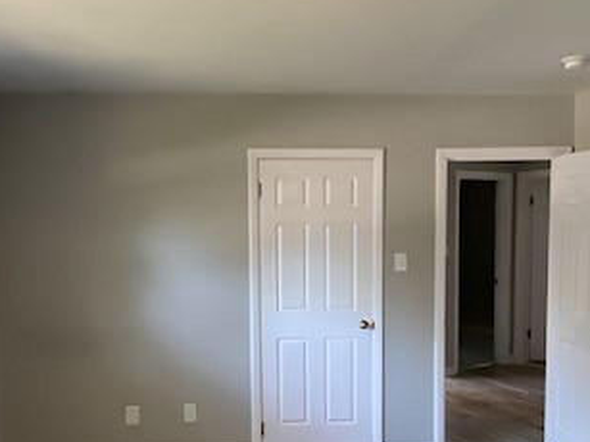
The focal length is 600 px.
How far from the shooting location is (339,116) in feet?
13.1

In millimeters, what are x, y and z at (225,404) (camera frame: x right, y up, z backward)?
(-461, -1234, -3912)

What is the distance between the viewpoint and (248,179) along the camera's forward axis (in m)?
3.94

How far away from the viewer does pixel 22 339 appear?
384 centimetres

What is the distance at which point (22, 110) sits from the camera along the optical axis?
385cm

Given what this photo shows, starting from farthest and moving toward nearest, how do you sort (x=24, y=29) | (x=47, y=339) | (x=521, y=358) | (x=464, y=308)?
(x=464, y=308) → (x=521, y=358) → (x=47, y=339) → (x=24, y=29)

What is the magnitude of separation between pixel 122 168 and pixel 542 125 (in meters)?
2.73

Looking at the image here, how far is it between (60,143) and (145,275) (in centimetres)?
98

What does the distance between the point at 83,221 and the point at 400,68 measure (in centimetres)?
216

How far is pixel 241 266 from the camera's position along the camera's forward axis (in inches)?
155

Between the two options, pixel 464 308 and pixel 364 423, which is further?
pixel 464 308

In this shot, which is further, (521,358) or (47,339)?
(521,358)

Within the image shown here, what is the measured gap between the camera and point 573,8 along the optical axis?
7.95 feet

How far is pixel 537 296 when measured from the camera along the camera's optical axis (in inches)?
263

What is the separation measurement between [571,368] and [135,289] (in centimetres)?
281

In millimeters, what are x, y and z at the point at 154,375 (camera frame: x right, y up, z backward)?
(-922, -1028, -3877)

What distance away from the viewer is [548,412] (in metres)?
3.97

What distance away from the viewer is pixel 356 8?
243 cm

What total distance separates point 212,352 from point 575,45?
2.70m

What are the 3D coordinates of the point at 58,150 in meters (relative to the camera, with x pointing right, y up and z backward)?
(-1.49, 0.42, -3.87)

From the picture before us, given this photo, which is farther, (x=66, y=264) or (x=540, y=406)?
(x=540, y=406)

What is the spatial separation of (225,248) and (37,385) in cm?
151

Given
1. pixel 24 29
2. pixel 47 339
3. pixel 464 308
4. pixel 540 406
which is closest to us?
pixel 24 29
